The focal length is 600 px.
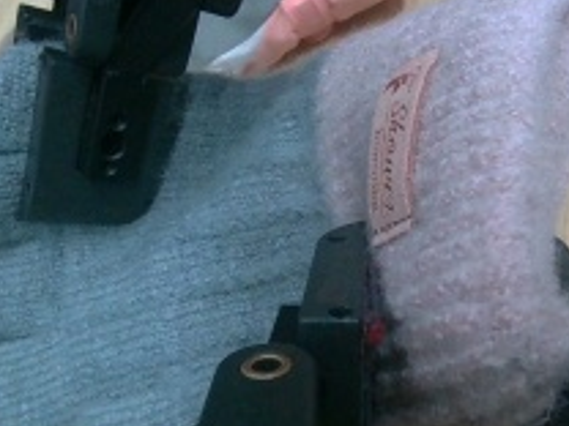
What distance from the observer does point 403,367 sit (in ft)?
0.272

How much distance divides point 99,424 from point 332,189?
64 millimetres

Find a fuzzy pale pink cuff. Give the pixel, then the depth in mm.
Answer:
(485, 230), 76 mm

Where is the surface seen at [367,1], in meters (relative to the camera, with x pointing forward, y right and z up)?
(0.322, 0.046, 0.113)

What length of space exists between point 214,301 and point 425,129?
5.2cm

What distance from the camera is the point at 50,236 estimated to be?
0.485 feet

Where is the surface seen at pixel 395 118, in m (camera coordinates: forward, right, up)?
(0.094, 0.018, 0.015)

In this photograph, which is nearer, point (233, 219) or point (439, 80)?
point (439, 80)

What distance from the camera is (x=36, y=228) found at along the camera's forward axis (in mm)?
146

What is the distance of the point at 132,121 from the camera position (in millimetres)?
126

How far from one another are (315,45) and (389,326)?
10.95 inches

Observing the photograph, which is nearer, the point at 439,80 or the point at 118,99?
the point at 439,80

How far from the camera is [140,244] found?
0.433 ft

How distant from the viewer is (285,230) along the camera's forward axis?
11.3cm

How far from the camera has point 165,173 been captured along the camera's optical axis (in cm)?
14.3

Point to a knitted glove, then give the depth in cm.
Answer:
(157,266), 12.5 cm

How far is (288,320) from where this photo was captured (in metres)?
0.083

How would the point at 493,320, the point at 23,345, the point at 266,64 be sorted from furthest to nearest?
the point at 266,64 → the point at 23,345 → the point at 493,320

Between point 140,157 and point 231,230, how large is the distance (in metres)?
0.028
